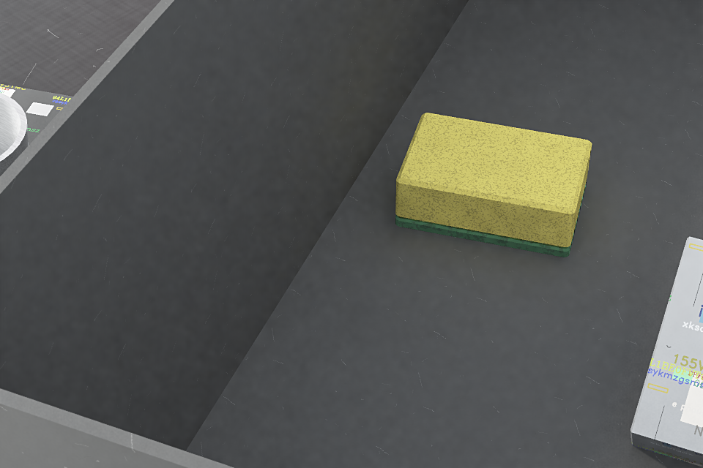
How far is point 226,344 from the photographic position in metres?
0.635

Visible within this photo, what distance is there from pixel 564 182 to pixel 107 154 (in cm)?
29.5

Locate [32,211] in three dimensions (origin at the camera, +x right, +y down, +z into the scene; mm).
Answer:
(-100, -7, 440)

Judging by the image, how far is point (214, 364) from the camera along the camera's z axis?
626 millimetres

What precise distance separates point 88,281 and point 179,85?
0.081 meters

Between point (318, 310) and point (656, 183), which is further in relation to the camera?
point (656, 183)

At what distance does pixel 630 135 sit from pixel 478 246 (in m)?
0.127

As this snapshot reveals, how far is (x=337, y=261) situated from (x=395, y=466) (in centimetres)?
13.2

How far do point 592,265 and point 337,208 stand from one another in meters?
0.135

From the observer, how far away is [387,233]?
2.375ft

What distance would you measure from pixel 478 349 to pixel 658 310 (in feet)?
0.303

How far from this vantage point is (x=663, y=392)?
23.30 inches

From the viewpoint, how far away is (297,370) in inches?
25.81

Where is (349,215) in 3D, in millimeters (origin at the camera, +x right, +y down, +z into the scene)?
(-1, -10, 734)

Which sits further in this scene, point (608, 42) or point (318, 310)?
point (608, 42)

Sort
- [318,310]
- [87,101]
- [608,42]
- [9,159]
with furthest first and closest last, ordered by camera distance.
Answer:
[608,42]
[318,310]
[9,159]
[87,101]

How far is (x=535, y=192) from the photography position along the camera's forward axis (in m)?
0.698

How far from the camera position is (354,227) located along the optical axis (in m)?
0.727

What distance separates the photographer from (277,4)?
58.5 centimetres

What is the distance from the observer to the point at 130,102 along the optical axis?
0.483m

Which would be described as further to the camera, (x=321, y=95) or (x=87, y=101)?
(x=321, y=95)

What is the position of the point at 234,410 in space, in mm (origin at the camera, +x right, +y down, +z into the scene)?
(-53, 80, 638)

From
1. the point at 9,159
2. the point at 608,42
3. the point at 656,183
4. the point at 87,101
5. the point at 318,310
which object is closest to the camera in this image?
the point at 87,101
